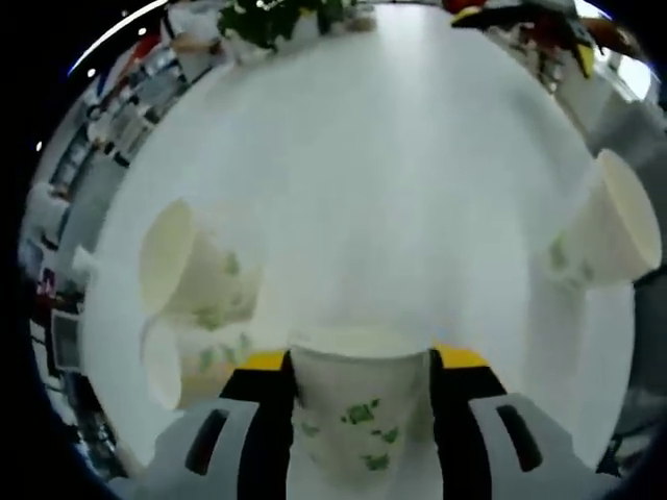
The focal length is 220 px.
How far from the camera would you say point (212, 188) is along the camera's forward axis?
228 mm

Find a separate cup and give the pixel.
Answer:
(604,234)

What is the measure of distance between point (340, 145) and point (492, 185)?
15.5 centimetres

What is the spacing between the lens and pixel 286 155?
0.718ft

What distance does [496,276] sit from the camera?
0.467ft

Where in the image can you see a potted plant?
(276, 17)

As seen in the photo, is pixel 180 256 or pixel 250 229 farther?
pixel 250 229

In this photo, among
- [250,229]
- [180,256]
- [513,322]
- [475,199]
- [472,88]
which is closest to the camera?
[180,256]

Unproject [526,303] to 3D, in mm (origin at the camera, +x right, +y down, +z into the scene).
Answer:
(131, 36, 131)

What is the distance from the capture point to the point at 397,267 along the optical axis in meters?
0.158

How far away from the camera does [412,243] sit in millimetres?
162

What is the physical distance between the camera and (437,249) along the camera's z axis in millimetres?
157

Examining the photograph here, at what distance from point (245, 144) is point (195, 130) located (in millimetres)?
232

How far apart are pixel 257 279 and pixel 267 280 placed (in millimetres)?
11

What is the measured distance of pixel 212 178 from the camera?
0.235 meters

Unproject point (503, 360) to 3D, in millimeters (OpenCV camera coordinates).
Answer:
(107, 76, 121)

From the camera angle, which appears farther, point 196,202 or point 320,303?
point 196,202

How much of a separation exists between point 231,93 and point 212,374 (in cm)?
56.2

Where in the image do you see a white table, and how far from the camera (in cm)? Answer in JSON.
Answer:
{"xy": [417, 188], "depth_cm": 17.8}

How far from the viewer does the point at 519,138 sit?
0.182 m
